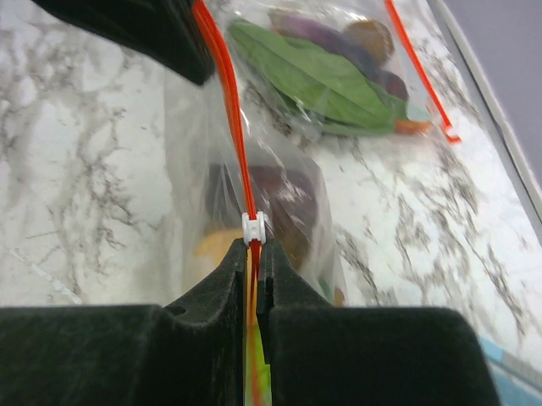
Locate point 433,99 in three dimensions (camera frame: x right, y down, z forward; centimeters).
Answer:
(21.2, -13.9, 43.7)

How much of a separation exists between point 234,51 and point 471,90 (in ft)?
1.160

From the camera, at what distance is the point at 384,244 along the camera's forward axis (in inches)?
14.97

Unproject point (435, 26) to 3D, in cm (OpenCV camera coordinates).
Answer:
(26.4, -28.8, 53.2)

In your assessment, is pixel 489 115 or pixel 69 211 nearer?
pixel 69 211

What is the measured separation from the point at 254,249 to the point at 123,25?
0.391ft

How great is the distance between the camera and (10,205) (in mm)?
341

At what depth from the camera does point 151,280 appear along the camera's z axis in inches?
13.11

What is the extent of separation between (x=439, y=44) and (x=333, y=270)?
0.408 metres

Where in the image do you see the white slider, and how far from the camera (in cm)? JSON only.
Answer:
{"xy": [253, 228], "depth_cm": 14.3}

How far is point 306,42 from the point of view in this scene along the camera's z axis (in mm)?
394

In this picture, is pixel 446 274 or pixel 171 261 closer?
pixel 171 261

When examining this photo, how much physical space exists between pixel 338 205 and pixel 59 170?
1.030 ft

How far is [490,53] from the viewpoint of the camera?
1.639 feet

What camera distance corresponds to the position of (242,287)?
0.318 feet

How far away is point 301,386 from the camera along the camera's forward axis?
0.097 feet

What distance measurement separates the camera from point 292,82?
0.374m

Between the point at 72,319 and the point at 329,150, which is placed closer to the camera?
the point at 72,319
